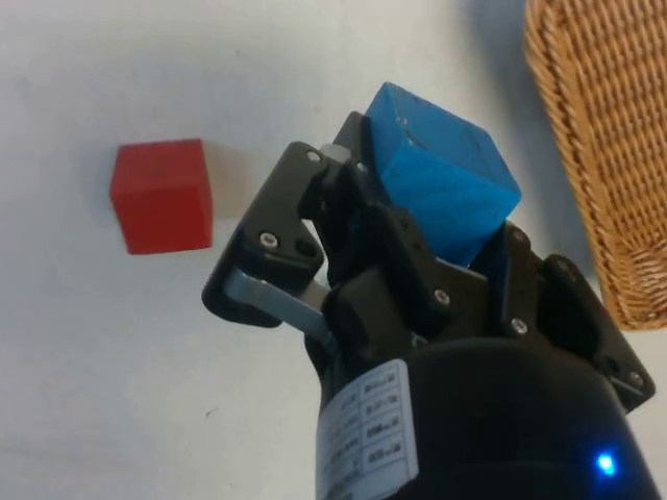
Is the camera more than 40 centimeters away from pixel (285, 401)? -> yes
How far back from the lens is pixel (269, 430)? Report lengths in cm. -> 60.7 centimeters
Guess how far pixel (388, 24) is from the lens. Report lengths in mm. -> 359 millimeters
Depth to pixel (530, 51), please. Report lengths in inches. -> 12.2 inches
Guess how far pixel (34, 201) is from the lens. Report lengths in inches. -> 16.1 inches
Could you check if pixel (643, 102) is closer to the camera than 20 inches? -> yes
